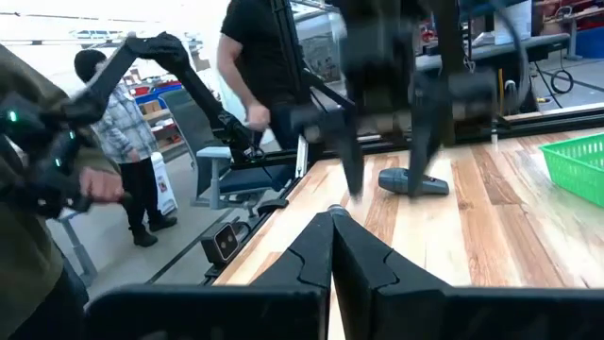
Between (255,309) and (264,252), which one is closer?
(255,309)

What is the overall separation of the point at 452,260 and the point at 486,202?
0.477ft

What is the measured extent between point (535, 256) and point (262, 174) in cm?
66.9

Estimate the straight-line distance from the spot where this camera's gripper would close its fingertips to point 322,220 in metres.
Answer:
0.018

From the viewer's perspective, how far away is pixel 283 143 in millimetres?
948

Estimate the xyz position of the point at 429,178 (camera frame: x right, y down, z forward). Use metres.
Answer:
(0.209, 0.011, 0.503)

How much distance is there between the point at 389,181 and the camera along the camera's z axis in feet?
1.718

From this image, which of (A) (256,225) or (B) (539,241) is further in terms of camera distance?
(A) (256,225)

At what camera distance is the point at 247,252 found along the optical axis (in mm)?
471

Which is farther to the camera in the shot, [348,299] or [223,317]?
[348,299]

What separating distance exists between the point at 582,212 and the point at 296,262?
46.2cm

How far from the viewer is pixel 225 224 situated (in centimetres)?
46.4

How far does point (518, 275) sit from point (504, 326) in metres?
0.346

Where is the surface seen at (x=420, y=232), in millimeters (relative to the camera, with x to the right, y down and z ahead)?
(160, 84, 416)

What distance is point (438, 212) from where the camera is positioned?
45.0 cm

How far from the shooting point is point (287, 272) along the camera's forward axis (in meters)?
0.063

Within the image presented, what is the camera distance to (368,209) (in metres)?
0.511

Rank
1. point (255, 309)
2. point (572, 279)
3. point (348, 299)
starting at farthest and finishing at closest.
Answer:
1. point (572, 279)
2. point (348, 299)
3. point (255, 309)

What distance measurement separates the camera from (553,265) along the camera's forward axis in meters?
0.308

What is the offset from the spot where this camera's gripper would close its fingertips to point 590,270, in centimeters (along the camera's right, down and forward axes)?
(26.6, 7.7, 18.3)

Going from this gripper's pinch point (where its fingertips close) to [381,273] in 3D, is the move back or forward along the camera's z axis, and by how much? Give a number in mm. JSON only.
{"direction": "back", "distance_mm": 47}

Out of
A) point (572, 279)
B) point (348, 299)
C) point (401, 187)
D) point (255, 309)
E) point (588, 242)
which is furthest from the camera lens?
point (401, 187)

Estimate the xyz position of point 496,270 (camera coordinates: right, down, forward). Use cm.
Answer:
(20.5, 10.5, 32.1)

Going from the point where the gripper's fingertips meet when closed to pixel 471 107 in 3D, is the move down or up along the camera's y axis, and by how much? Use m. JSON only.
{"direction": "up", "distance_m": 0.073}

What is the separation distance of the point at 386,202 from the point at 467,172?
0.545 feet

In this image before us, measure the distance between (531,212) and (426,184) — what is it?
144 mm

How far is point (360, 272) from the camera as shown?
2.61 inches
